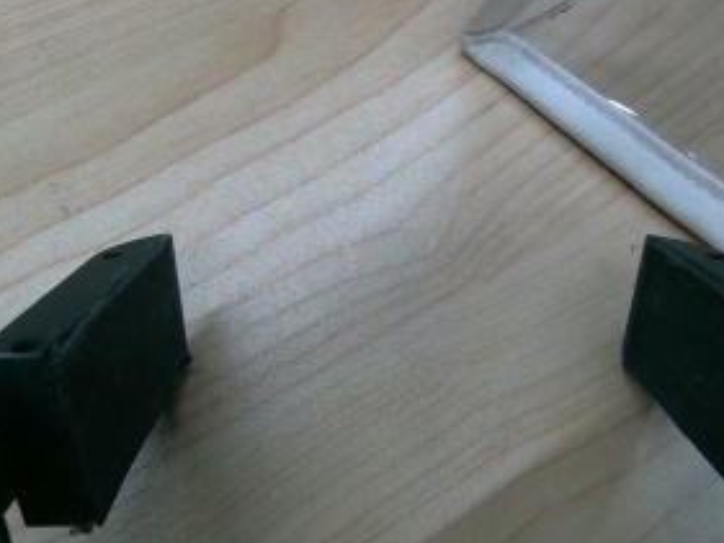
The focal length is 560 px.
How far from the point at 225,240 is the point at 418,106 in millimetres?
53

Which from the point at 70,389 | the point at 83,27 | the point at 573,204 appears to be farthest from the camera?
the point at 83,27

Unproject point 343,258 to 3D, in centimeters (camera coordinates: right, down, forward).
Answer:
(-0.4, -0.3, 11.1)

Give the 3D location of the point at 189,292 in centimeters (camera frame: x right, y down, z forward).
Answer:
(-3.3, 0.4, 10.8)

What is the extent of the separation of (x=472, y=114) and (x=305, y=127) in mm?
38

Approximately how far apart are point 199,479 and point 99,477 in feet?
0.094

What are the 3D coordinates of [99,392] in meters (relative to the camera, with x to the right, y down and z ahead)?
(-0.032, 0.015, 0.068)

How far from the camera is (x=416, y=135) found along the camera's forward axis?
124 mm

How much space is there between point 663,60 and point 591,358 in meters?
0.078

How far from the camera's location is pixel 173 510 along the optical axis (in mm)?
91

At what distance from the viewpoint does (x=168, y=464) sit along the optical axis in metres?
0.094

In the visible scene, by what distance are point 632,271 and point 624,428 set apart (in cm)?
3.1

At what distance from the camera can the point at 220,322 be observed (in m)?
0.105

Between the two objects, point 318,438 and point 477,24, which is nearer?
point 318,438

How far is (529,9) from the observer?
0.452 feet

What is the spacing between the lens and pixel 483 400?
0.099 m

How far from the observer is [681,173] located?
0.372ft

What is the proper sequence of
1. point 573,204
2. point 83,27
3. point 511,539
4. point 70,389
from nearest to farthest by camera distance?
1. point 70,389
2. point 511,539
3. point 573,204
4. point 83,27

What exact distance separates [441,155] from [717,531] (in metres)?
0.085

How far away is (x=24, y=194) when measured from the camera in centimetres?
11.7

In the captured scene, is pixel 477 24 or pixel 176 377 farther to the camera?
pixel 477 24

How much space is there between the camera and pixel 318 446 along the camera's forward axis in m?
0.096

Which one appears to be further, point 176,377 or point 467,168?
point 467,168
